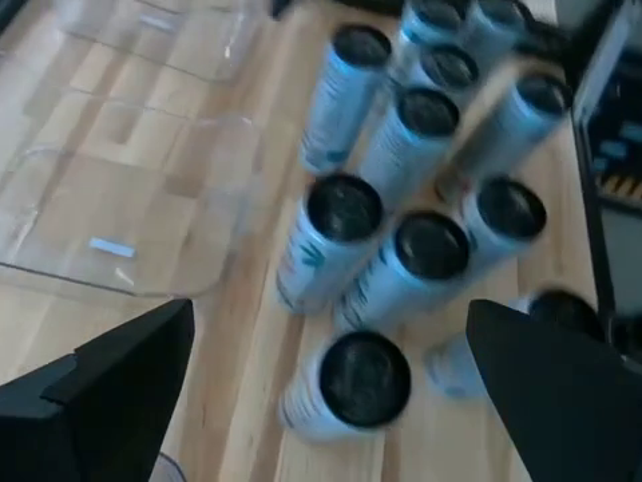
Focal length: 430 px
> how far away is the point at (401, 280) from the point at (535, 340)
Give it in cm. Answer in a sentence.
The distance is about 20.0 cm.
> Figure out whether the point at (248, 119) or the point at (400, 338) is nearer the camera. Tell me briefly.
Closer: the point at (400, 338)
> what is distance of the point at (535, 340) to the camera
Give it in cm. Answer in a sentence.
That's 8.4 cm.
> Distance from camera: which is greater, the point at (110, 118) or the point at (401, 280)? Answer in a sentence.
The point at (110, 118) sits farther back.
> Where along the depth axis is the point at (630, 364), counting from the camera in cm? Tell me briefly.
7.4 cm.
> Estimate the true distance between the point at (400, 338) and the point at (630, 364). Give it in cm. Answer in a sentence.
I'd say 35.5 cm.
